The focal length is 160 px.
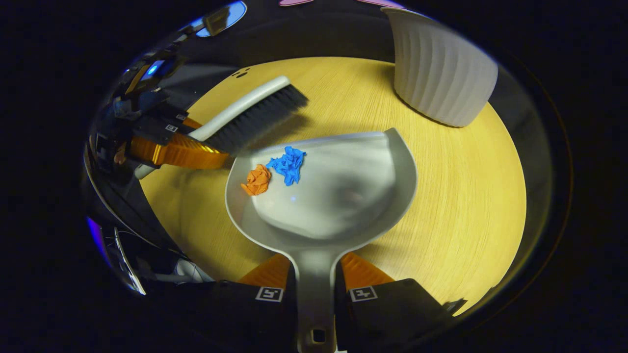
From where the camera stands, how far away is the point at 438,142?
15.2 centimetres

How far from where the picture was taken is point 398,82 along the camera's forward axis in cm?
16.9

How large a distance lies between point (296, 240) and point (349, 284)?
0.076m

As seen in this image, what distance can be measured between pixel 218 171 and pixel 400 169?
24.5 cm

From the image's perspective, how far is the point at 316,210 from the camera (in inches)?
6.20

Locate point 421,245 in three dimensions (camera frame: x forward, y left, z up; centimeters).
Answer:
(11.3, -10.3, -7.2)

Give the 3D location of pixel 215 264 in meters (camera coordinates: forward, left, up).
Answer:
(0.151, 0.134, -0.128)

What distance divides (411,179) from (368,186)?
0.149 feet

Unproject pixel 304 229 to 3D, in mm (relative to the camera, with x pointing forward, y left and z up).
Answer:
(151, 11, -56)

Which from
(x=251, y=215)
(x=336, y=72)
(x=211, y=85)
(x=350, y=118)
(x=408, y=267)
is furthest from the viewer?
(x=211, y=85)

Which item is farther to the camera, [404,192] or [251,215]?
[251,215]

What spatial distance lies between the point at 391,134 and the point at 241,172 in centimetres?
18.5

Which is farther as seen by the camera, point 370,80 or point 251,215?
point 370,80

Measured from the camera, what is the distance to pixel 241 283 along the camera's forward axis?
7.3 centimetres

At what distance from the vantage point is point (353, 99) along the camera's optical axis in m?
0.212

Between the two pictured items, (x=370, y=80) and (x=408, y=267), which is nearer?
(x=408, y=267)

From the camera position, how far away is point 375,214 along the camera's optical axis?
0.140 metres

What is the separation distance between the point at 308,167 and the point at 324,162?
20 mm

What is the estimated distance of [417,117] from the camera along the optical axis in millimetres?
175

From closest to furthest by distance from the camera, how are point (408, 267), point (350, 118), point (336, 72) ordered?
point (408, 267)
point (350, 118)
point (336, 72)

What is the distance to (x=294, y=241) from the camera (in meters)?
0.139

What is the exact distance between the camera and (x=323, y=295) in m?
0.075

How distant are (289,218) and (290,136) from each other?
0.394 feet
